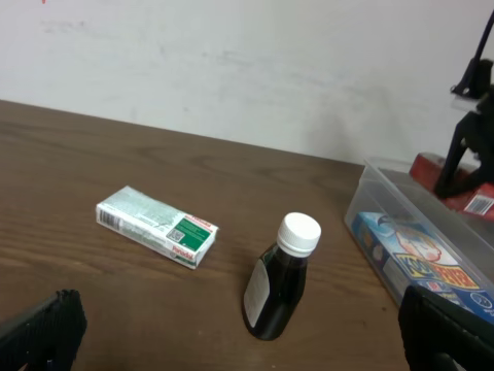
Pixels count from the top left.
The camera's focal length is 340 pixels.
- Length of the box at column 166, row 230?
Options: 0.07 m | 0.12 m
- 0.12 m
- How wide do my fingers need to spread to hold the bottle at column 276, row 284?
Options: 0.44 m | 0.09 m | 0.20 m | 0.04 m
- 0.04 m
- For a 0.09 m opening, is the box at column 166, row 230 narrow enough?
Options: Yes | No
- Yes
